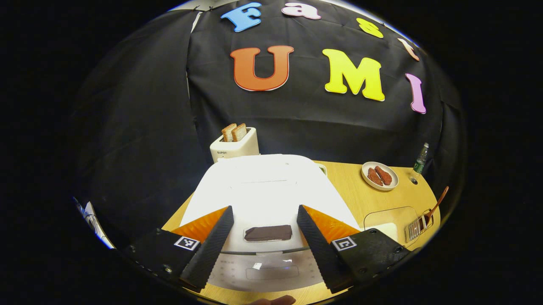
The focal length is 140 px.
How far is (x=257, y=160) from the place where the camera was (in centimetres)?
27.7

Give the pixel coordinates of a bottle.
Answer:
(421, 161)

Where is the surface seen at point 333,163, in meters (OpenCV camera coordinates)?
(0.263, 0.044, 0.522)

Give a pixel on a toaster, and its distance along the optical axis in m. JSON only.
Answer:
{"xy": [234, 146], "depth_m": 0.395}

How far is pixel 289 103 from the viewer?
0.555m

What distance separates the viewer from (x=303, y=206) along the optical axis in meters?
0.144

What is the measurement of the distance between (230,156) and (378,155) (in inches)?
29.22

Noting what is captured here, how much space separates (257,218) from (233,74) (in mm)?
660

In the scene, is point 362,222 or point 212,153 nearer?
point 362,222

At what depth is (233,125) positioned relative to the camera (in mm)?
460

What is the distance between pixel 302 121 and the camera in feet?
1.911

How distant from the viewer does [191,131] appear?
634 mm

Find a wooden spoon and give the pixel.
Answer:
[437,203]

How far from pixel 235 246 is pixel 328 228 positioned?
0.097 meters

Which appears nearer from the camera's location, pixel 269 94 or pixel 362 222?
pixel 362 222

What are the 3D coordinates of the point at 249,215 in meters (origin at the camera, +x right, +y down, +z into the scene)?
(-0.028, 0.092, 0.160)

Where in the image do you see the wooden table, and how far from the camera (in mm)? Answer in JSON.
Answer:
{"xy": [347, 186], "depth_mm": 383}

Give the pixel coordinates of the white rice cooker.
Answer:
(267, 186)

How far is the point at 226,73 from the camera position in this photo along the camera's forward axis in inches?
20.58

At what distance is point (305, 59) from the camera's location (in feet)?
1.466

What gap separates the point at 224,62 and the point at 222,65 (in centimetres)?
1.9

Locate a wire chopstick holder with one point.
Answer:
(418, 226)
